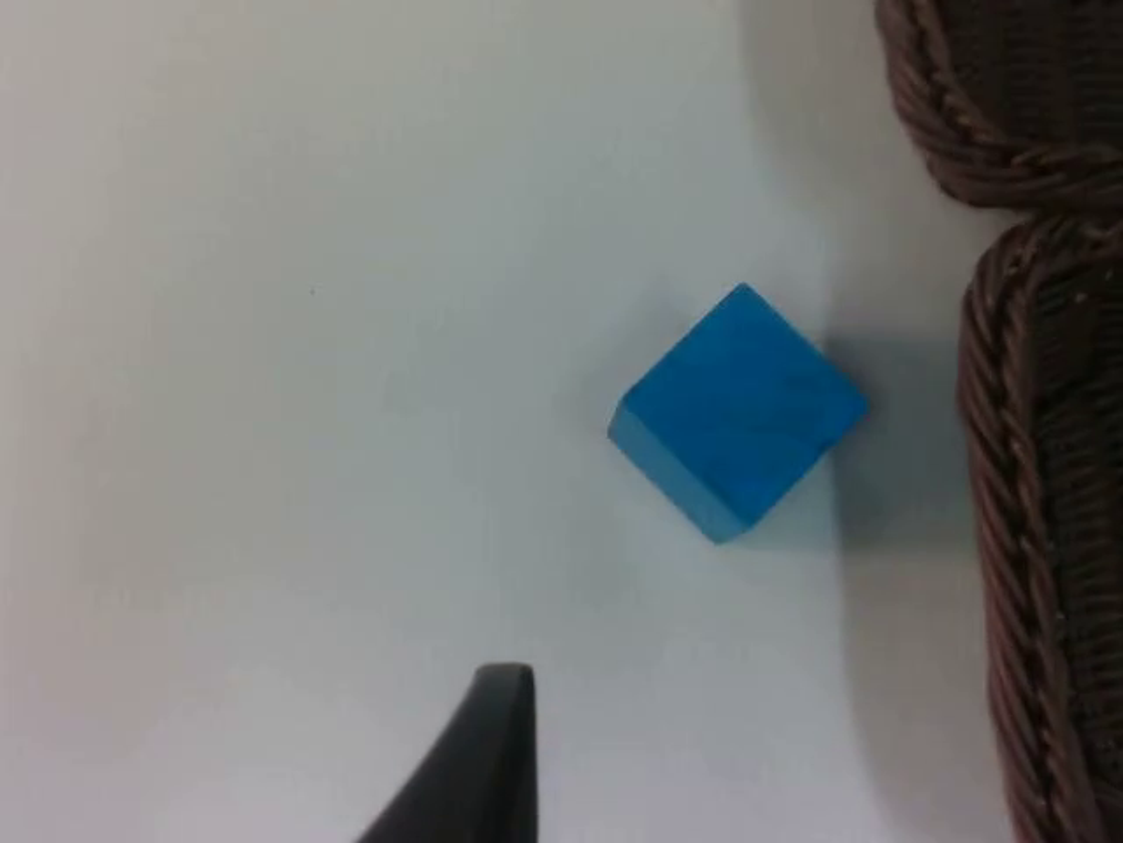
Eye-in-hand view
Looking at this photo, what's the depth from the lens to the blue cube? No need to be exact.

11 inches.

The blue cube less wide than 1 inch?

No.

